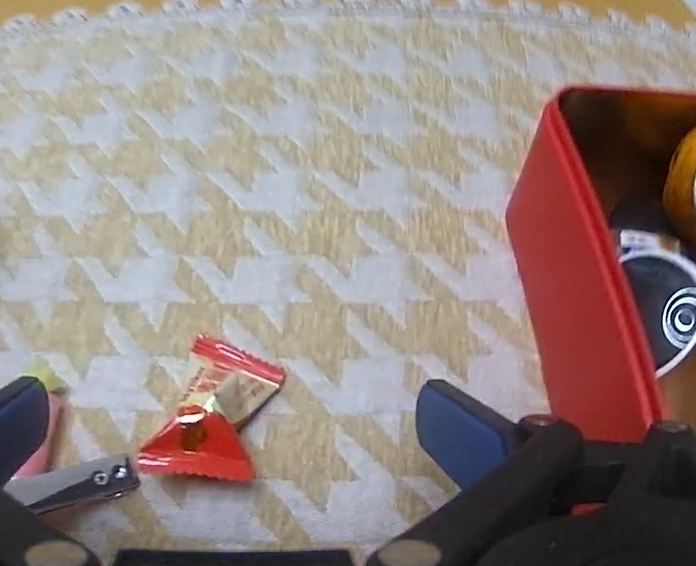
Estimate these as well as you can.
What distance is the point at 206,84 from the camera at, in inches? 11.2 inches.
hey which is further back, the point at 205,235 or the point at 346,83 The point at 346,83.
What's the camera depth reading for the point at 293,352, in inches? 8.4 inches.
